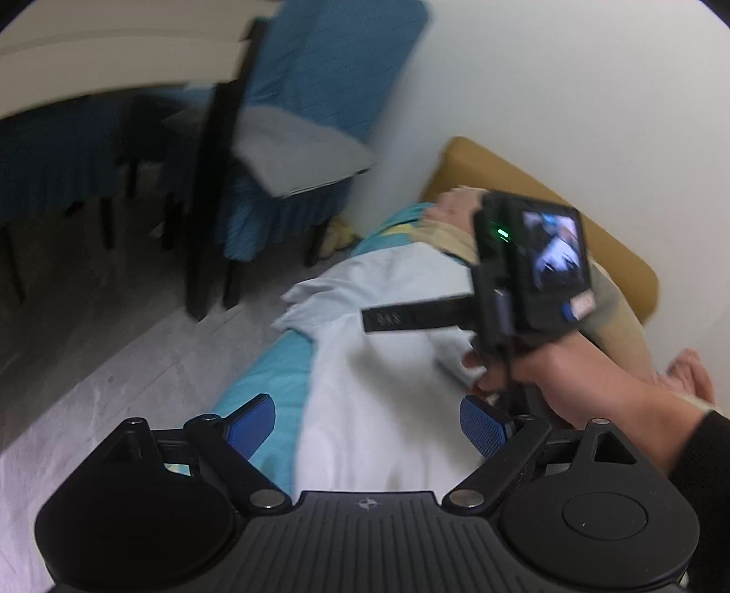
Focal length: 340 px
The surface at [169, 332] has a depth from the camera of 71 cm.
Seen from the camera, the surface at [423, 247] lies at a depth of 50 cm.
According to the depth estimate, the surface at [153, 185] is 109 cm from the camera.
